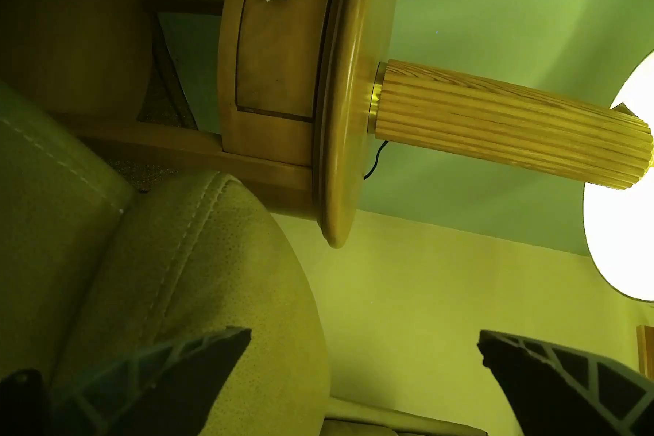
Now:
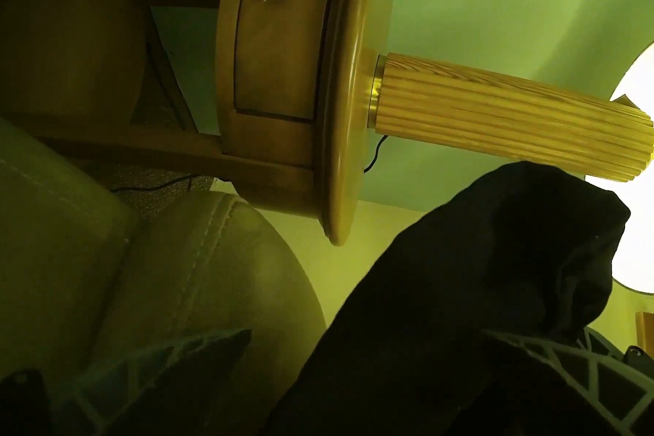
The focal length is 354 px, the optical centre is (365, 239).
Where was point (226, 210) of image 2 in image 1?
[219, 186]
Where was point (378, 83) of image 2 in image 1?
[378, 88]
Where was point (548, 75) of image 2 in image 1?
[548, 85]
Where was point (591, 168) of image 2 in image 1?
[589, 175]
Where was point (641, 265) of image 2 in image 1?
[640, 271]
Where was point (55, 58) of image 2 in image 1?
[62, 59]
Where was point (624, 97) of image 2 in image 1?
[622, 105]
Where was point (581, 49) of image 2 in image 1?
[580, 61]
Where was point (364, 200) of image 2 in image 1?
[365, 210]
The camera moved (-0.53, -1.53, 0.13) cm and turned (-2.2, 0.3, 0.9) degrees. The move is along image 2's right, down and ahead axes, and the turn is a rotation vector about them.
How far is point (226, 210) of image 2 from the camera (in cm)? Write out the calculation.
In image 1: (219, 186)
Lens distortion: small
With the camera's turn undone = (219, 186) rotated by (2.2, -0.3, -0.9) degrees = (215, 174)
Parallax in y = 174 - 210 = -36 px
Pixels from centre = 174 - 239 = -65 px
Depth = (focal length * move down - pixels from centre * move ahead) / parallax = (354 * (-1.53) - (-65) * 0.13) / (-36) = (-541.62 - (-8.45)) / (-36) = -533.17 / (-36) = 14.8 cm
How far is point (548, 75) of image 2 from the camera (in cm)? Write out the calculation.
In image 1: (548, 85)
Lens distortion: too large to triangulate
Estimated depth ≈ 80.7 cm
